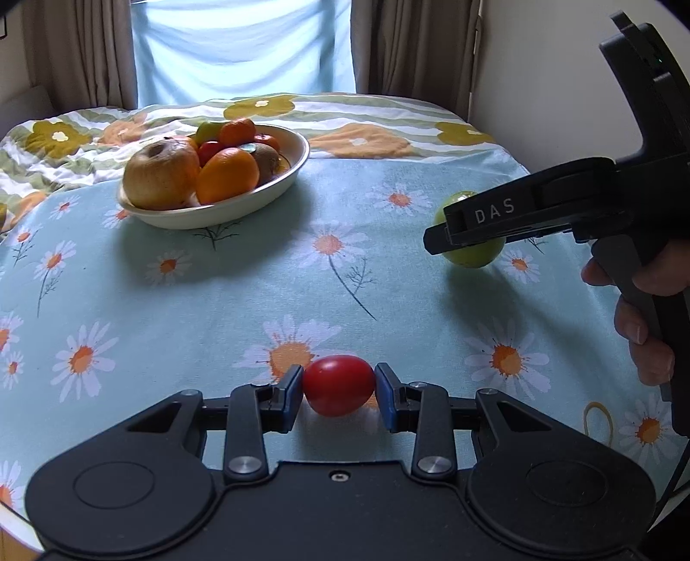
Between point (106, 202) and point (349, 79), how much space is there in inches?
56.87

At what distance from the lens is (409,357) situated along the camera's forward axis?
185 millimetres

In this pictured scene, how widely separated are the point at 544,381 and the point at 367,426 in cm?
11.9

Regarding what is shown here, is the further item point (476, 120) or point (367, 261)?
point (476, 120)

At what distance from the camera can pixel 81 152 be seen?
0.812 metres

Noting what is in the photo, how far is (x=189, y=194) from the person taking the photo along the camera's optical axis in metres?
0.238

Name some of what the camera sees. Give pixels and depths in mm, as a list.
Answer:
- small red tomato (339, 385): 129 mm

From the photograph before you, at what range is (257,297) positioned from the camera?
212 millimetres

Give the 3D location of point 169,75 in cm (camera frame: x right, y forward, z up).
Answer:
(-86.6, 116.6, 113.3)

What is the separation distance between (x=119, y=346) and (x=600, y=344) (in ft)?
1.155

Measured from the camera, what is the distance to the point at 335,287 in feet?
0.720

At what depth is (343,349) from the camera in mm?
187

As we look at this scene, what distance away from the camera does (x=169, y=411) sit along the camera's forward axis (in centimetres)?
8.7

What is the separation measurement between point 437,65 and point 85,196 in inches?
57.70

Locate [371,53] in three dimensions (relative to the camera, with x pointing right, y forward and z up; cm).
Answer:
(14.5, 113.9, 111.1)

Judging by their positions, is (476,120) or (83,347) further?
(476,120)

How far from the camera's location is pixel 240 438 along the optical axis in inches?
2.84

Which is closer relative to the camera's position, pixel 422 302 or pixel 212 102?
pixel 422 302
